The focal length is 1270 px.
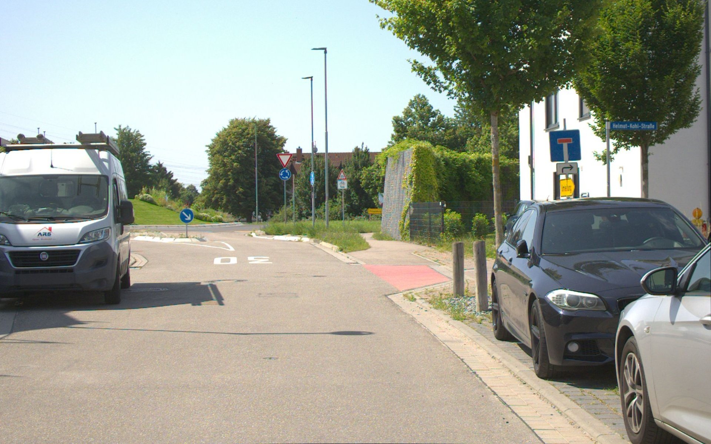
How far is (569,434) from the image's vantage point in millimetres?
8300

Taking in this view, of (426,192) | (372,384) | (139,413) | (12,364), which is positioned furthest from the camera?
(426,192)

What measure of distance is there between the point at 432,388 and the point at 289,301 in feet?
29.8

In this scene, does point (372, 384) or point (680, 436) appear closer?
point (680, 436)

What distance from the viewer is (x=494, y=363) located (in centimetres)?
1187

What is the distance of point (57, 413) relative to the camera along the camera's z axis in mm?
9056

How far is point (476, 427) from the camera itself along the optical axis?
847cm

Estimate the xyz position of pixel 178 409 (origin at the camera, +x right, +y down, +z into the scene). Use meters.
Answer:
(-1.28, 1.40, 9.28)

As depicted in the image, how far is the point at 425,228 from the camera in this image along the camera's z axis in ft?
156

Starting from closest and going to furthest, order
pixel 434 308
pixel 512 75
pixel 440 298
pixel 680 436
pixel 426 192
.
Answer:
1. pixel 680 436
2. pixel 512 75
3. pixel 434 308
4. pixel 440 298
5. pixel 426 192

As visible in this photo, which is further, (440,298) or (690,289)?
(440,298)

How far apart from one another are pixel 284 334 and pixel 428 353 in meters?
2.47

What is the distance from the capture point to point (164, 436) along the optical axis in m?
8.28

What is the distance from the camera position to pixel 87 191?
20.4 meters

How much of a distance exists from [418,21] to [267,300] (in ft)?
16.2

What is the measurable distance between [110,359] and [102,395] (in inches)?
86.5

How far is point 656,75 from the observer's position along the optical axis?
2445 cm

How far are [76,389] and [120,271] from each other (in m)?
8.51

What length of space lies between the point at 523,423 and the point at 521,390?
58.4 inches

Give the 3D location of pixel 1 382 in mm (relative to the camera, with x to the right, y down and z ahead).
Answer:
(-2920, 1366, 10544)

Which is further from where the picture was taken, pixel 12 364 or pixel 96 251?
pixel 96 251

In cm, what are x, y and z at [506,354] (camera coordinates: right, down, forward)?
(149, 132, 1233)

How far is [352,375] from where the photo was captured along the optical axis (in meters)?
11.1
